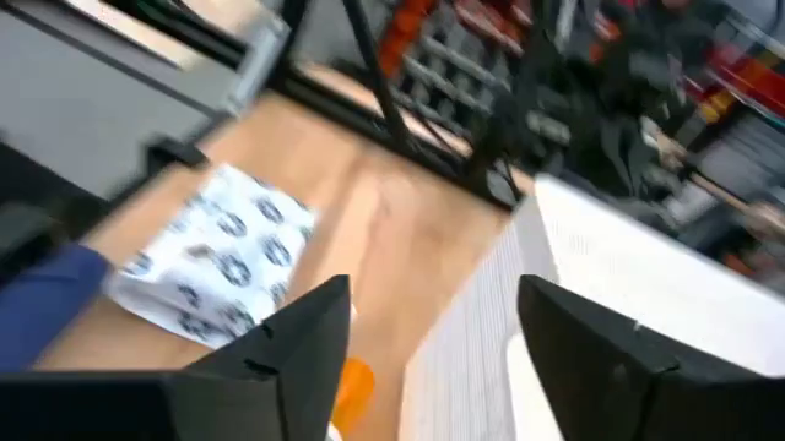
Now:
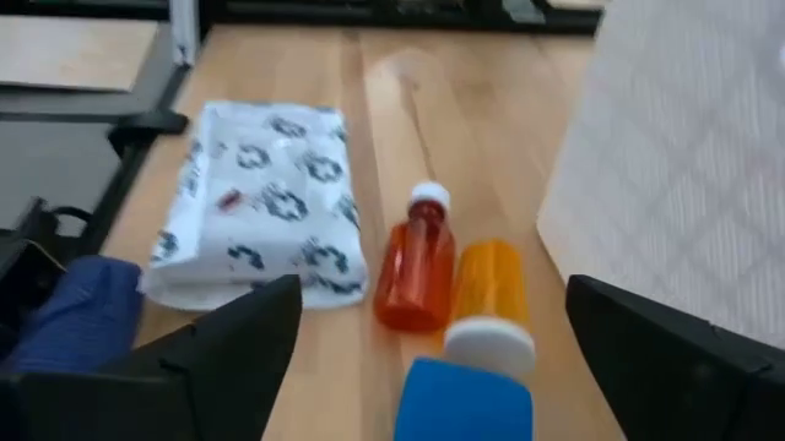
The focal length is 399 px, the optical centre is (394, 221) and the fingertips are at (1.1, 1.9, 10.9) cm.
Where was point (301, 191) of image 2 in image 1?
[252, 264]
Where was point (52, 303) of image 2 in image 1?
[47, 268]
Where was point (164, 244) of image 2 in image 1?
[140, 263]
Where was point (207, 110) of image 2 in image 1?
[222, 173]
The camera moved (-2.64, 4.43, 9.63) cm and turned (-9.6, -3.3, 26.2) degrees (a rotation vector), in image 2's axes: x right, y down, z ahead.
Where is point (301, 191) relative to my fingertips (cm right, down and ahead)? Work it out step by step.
In image 1: (252, 264)
Lens distortion: small
Corrected for the turn = (252, 264) rotated by (9.6, 3.3, -26.2) degrees = (296, 250)
Disparity in y = 250 - 191 = 59 px
Pixels from centre = 250 - 221 = 29 px
Depth = (focal length · move down - pixels from centre · move ahead) / disparity = (399 · 4.43 - 29 · 9.63) / 59 = (1767.57 - 279.27) / 59 = 1488.3 / 59 = 25.2 cm
Right of the camera = (x - centre x) · depth / focal length = (301 - 394) · 25.2 / 399 = -5.9 cm
Down from the camera = (y - centre y) · depth / focal length = (191 - 221) · 25.2 / 399 = -1.9 cm
Offset = (right, down, depth) - fingertips = (-5.9, -1.9, 25.2) - (1.1, 1.9, 10.9) = (-7.0, -3.8, 14.3) cm
Between the fingers? no
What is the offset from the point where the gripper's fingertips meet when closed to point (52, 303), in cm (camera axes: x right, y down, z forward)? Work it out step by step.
In image 1: (47, 268)
Lens distortion: small
Corrected for the turn = (47, 268) rotated by (9.6, 3.3, -26.2) degrees = (133, 335)
Disparity in x = 133 - 52 = 81 px
Pixels from centre = 133 - 394 = -261 px
Depth = (focal length · move right - pixels from centre · move ahead) / disparity = (399 · (-2.64) - (-261) · 9.63) / 81 = (-1053.36 - (-2513.43)) / 81 = 1460.07 / 81 = 18.0 cm
Right of the camera ≈ -15.6 cm
Down from the camera ≈ 3.7 cm
Offset = (right, down, depth) - fingertips = (-15.6, 3.7, 18.0) - (1.1, 1.9, 10.9) = (-16.7, 1.8, 7.1) cm
Between the fingers? no
